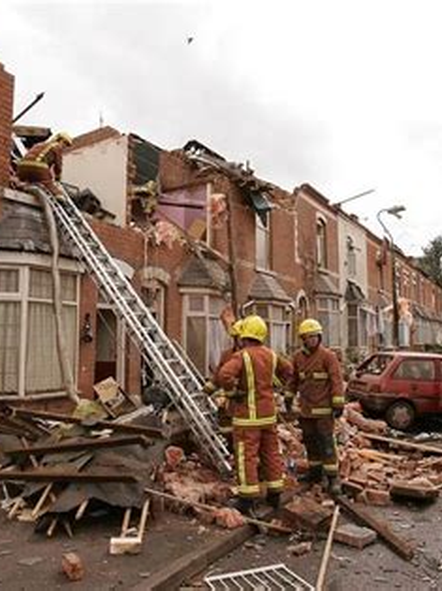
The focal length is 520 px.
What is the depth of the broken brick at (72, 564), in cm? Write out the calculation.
Opposite edges: (72, 552), (72, 581)
Physical size: about 21.9 cm
Size in pixels = 581 - 552 = 29 px
Distance from the camera = focal length * physical size / size in pixels = 520 * 21.9 / 29 = 392.7 cm
